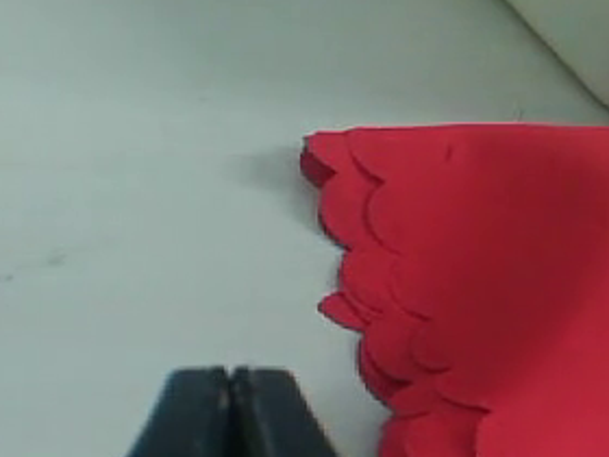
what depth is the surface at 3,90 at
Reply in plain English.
Along the camera's viewing axis, the surface at 3,90 is 18.3in out.
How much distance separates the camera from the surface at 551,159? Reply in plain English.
The picture puts the surface at 551,159 at a depth of 17.9in.
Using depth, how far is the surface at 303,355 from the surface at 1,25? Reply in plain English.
The direct distance between the surface at 303,355 and the surface at 1,25 works out to 9.8in.
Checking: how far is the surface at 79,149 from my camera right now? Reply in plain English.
The surface at 79,149 is at a depth of 17.3in.
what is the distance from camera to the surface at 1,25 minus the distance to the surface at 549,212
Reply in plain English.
The additional distance from the camera to the surface at 1,25, beyond the surface at 549,212, is 3.1in.
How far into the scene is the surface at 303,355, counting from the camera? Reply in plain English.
The distance from the camera to the surface at 303,355 comes out to 14.5in.
